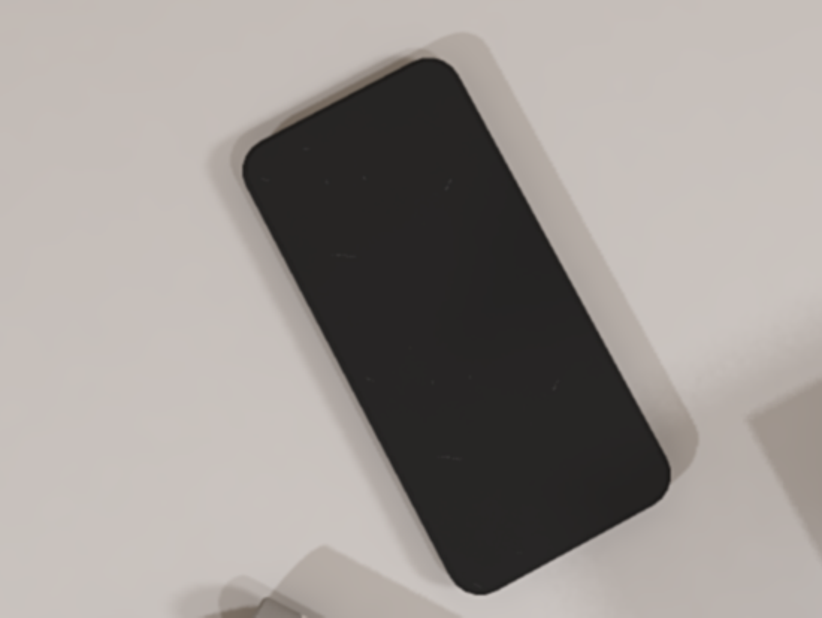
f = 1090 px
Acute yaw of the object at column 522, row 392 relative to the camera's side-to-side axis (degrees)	62
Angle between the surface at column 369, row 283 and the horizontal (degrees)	0
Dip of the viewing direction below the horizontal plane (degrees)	87
